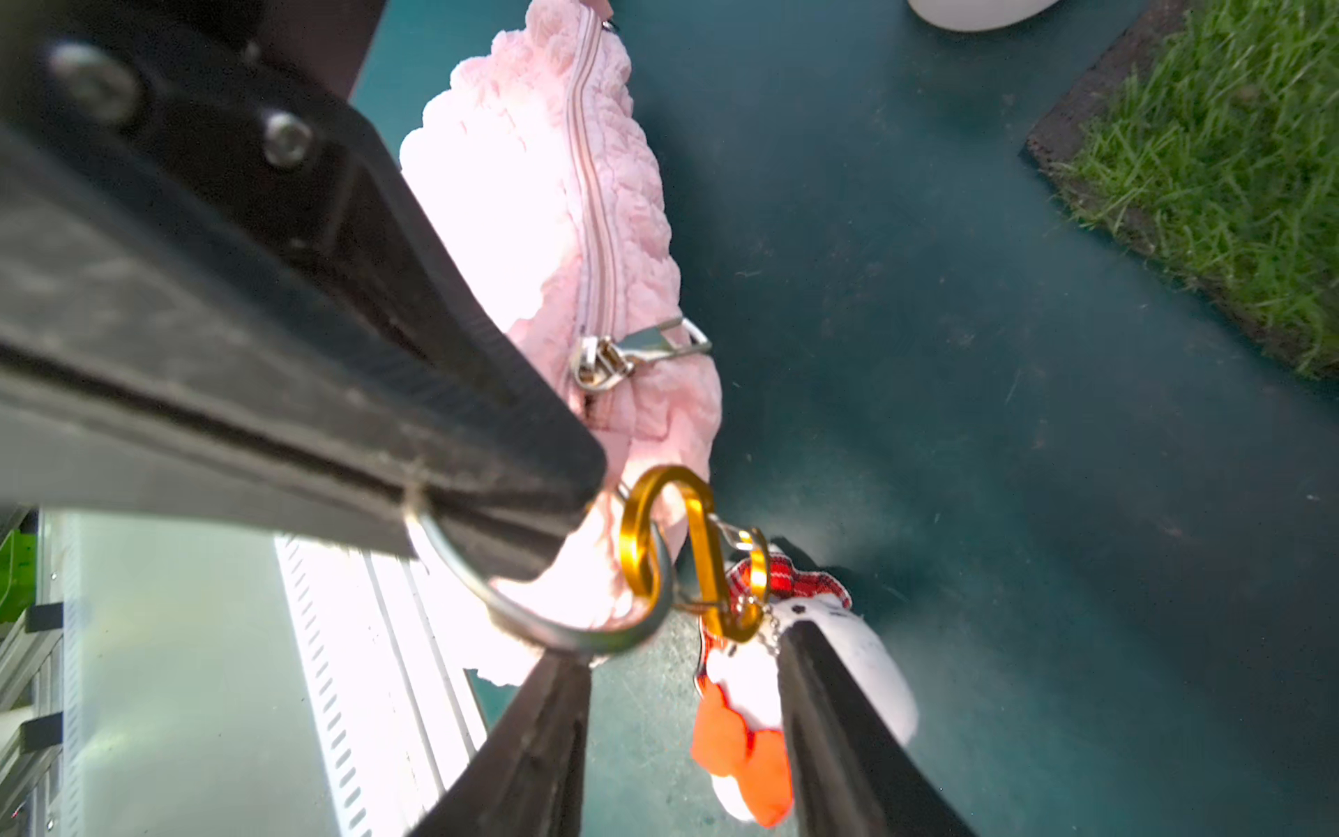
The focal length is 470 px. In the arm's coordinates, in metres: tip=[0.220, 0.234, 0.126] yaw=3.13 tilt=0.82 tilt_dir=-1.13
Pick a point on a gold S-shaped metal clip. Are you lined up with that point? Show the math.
Gold S-shaped metal clip: pixel (727, 620)
Going straight down, the gripper lands at: (790, 593)
Error right in the picture ≈ 0.007 m (measured in the arm's xy plane; from this camera angle, the point appears left of the landing spot)
Error up in the picture ≈ 0.006 m (measured in the arm's xy plane; from this camera angle, the point appears below the landing spot)
Picture right, in the arm's axes = (cos(yaw), sin(yaw)) = (cos(3.13), sin(3.13)) = (-1.000, 0.012)
Picture up, in the arm's axes = (-sin(yaw), cos(yaw)) = (-0.012, -1.000)
Move = error right × picture right + error up × picture up = 0.007 × (-1.000, 0.012) + 0.006 × (-0.012, -1.000) = (-0.007, -0.006) m
New position = tip + move = (0.220, 0.234) + (-0.007, -0.006) = (0.213, 0.228) m
Distance to move = √((-0.007)² + (-0.006)²) = 0.009 m
Lined up (within 0.02 m)? 0.009 < 0.02, so yes
